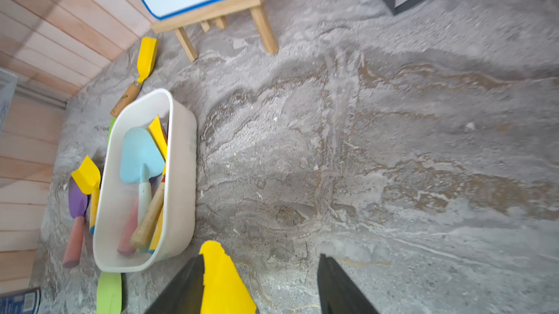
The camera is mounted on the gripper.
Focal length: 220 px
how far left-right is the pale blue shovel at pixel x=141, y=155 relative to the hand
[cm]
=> 21.2 centimeters left
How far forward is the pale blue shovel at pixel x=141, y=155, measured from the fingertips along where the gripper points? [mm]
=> approximately 265 millimeters
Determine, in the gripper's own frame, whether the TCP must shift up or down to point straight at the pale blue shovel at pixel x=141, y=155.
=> down
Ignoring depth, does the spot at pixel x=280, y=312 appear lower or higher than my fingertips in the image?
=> lower
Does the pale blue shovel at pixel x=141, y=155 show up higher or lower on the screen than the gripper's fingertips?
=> higher
